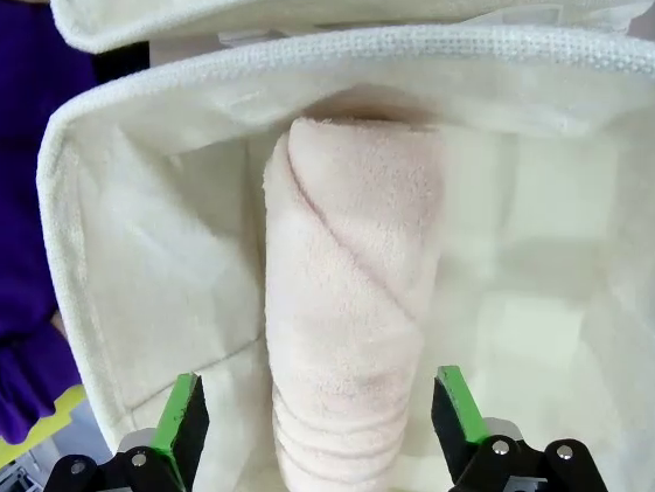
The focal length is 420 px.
Q: What's the camera depth reading for the surface at (x=98, y=208)? In cm, please. Just the number.
A: 14.4
Q: Estimate the camera's range to the surface at (x=129, y=27). In cm, please. Just the number.
A: 11.0
Q: Measure how far the surface at (x=443, y=428) and the peach towel at (x=348, y=295) are from each other. In cm, please. Just the number.
A: 6.0
